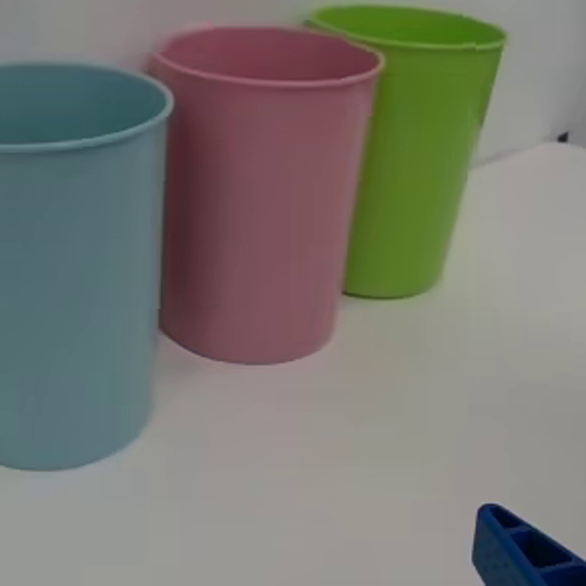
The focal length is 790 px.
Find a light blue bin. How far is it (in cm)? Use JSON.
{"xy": [35, 231], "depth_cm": 41.7}
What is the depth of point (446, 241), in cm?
70.4
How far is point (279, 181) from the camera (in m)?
0.53
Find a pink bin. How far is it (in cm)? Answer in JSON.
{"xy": [265, 155], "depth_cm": 52.2}
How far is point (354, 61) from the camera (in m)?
0.58
